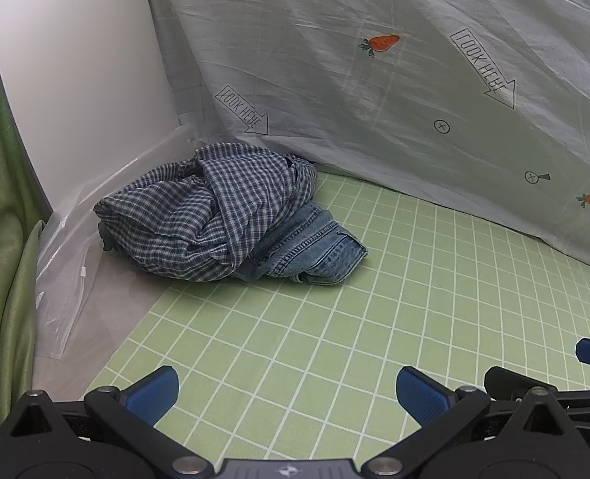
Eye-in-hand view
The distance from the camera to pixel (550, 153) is 43cm.
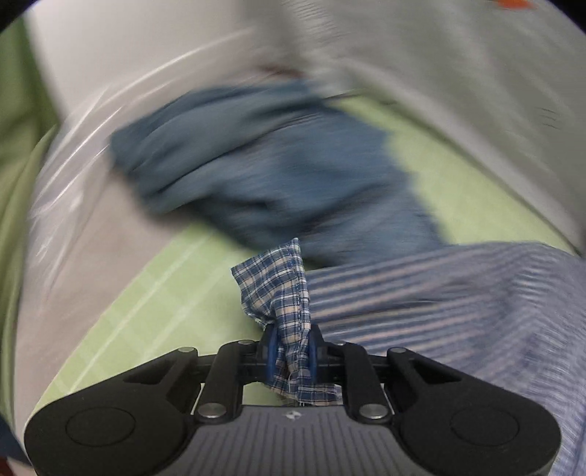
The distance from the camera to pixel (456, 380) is 7cm.
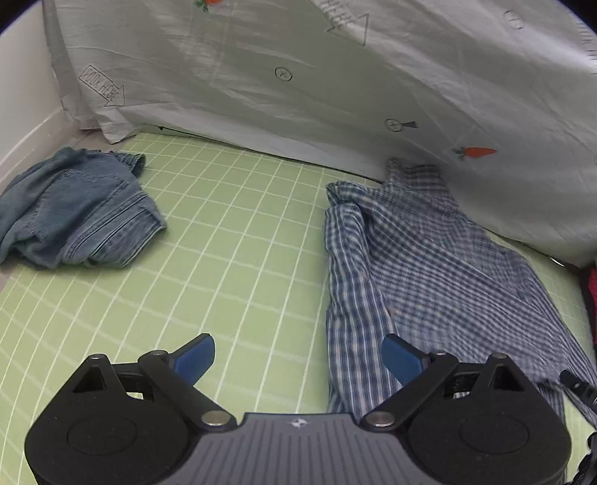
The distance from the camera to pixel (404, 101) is 33cm.
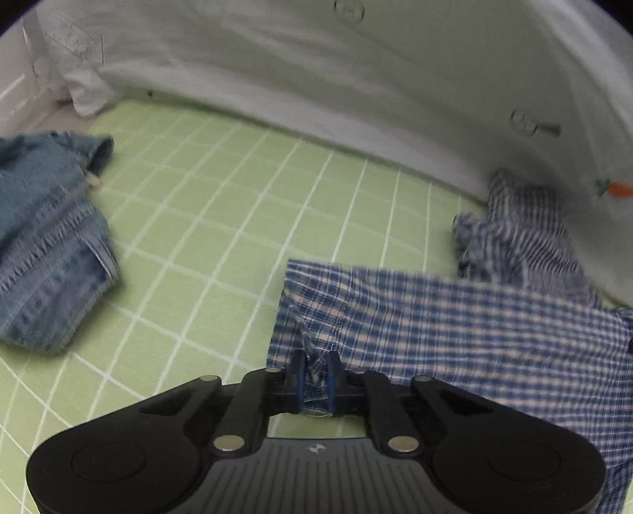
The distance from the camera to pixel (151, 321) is 18cm.
